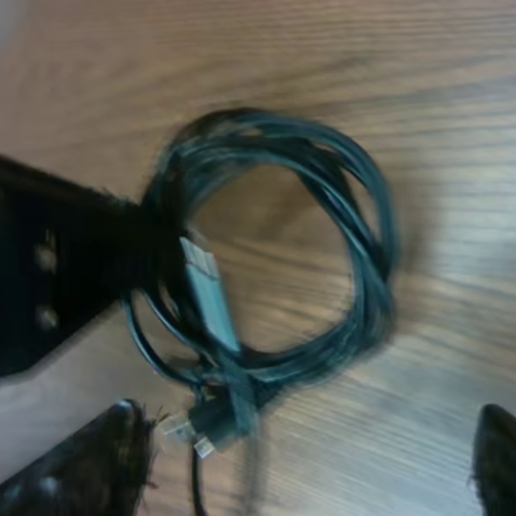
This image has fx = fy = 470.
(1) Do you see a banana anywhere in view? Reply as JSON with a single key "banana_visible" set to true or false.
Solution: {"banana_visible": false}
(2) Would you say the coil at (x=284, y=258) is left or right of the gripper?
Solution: Left.
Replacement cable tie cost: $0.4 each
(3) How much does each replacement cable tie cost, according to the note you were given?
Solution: Each replacement cable tie costs $0.4.
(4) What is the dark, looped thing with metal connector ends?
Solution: A coiled cable
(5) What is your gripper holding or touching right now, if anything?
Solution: The black part reaching in from the left appears to be touching a dark coiled cable.
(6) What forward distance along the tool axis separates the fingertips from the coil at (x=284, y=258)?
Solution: About 7.8 inches.
